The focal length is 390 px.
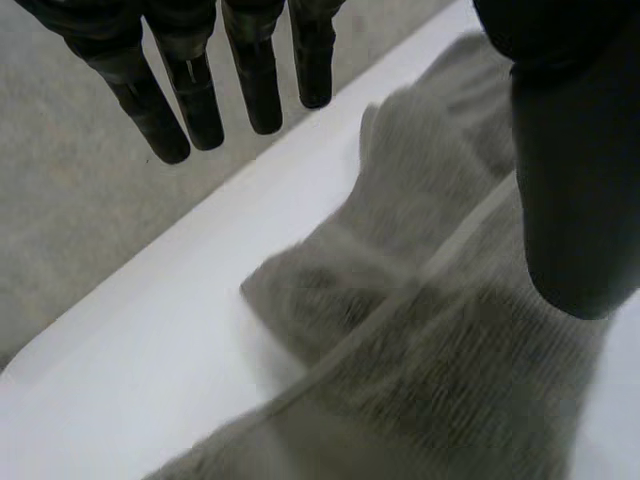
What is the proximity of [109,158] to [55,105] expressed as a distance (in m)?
0.09

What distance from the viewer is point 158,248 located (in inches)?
22.65

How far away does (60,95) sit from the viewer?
51.6 cm

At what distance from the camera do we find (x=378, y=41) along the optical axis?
70.6 cm

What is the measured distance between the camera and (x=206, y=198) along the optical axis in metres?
0.63

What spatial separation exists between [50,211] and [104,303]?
155mm

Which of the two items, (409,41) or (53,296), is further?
(409,41)

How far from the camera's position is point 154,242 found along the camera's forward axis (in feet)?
1.99

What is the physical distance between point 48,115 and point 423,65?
512 mm

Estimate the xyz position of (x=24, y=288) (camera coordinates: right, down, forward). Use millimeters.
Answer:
(-424, 65, 556)

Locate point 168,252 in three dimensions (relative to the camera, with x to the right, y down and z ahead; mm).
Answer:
(-209, 12, 536)

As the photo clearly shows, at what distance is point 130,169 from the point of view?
0.58 metres

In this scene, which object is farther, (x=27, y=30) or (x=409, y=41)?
(x=409, y=41)

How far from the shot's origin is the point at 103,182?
0.57 meters

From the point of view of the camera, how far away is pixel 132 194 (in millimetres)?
589

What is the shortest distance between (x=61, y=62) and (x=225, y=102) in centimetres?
21.8

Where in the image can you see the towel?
(430,330)
